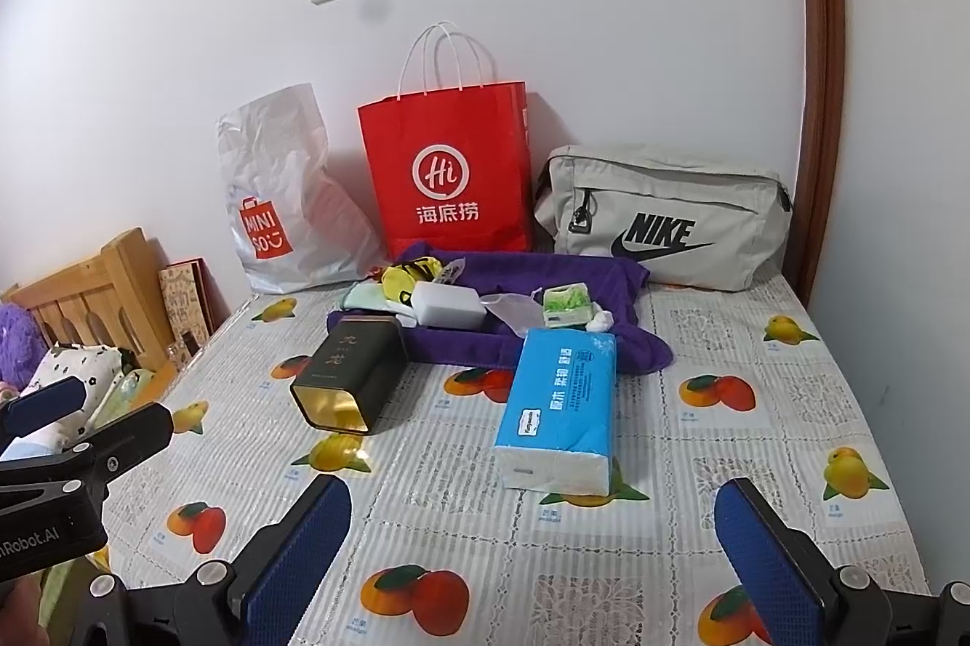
is a 20 cm opening between the fingers too small for the blue tissue pack?
[A] Yes [B] No
Answer: B
The direction from the blue tissue pack to the cream Nike bag at (696, 221) in the image: down or up?
[A] down [B] up
Answer: B
Express, in the camera's frame, the shift needed to bring the purple cloth at (615, 280) to the location of the cream Nike bag at (696, 221): left/right, up/down, forward/back.
[A] 11.5 cm to the left / 8.6 cm up / 0.7 cm back [B] 11.5 cm to the right / 8.6 cm up / 0.7 cm back [C] 11.5 cm to the left / 8.6 cm down / 0.7 cm back [D] 11.5 cm to the right / 8.6 cm down / 0.7 cm back
Answer: B
